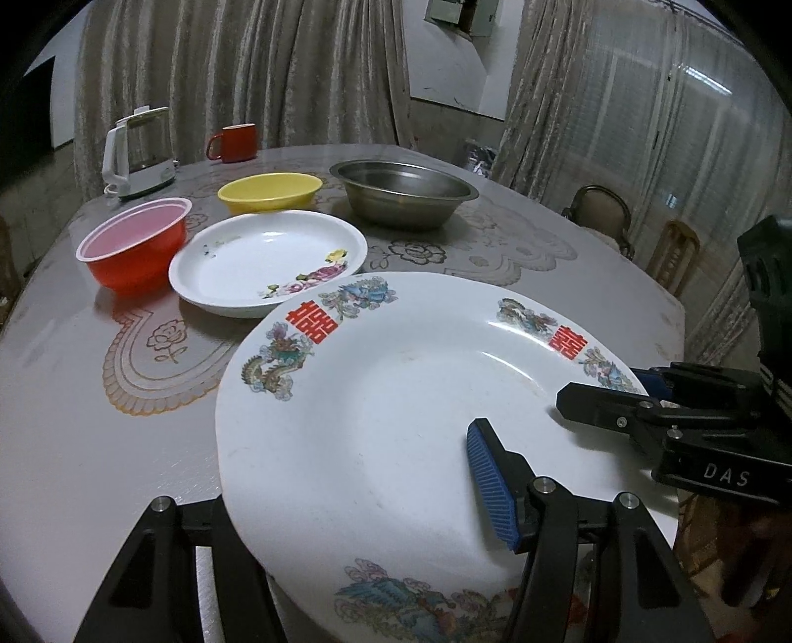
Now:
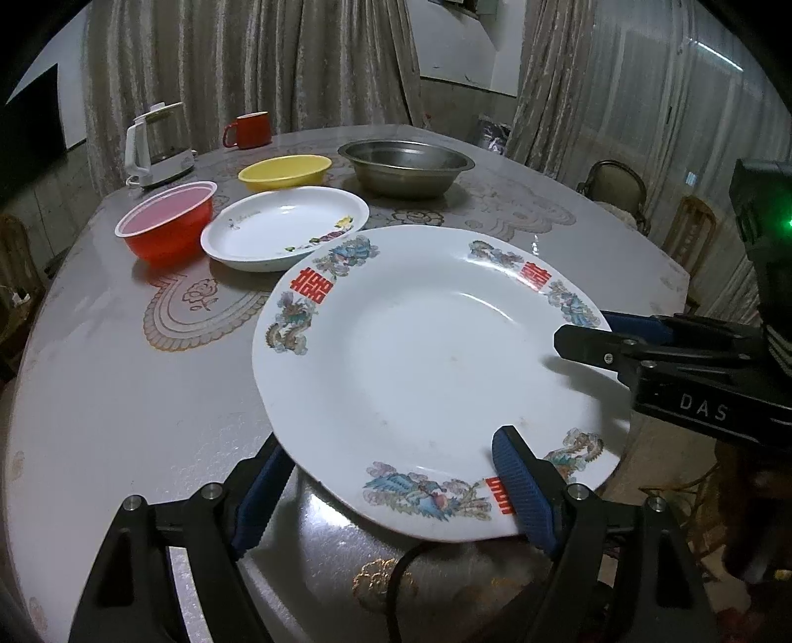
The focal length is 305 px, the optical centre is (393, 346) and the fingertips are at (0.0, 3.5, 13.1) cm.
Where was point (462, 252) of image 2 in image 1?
[490, 311]
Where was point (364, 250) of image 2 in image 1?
[380, 293]
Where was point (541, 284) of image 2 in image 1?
[577, 351]
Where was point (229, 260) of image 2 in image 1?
[199, 302]
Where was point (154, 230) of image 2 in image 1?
[119, 255]
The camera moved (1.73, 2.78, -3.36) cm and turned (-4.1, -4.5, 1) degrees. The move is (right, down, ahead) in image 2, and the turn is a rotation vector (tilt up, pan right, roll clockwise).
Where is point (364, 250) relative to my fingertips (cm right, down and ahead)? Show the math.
Match in image 1: (380, 293)
Lens distortion: too large to triangulate
Depth by eye: about 18.9 cm
Right of the camera: about -1.9 cm
Down from the camera: about -6.2 cm
Offset = (right, down, depth) - fingertips = (-1.9, -6.2, 18.9) - (0.0, 3.5, 13.1) = (-1.9, -9.7, 5.8) cm
Would the fingertips close on that exact spot? no
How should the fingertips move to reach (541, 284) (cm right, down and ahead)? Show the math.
Match in image 1: (577, 351)
Lens distortion: too large to triangulate
Depth by eye: about 18.6 cm
Right of the camera: about 10.0 cm
Down from the camera: about -4.2 cm
Offset = (right, down, depth) - fingertips = (10.0, -4.2, 18.6) - (0.0, 3.5, 13.1) = (10.0, -7.7, 5.5) cm
Would the fingertips close on that exact spot? no
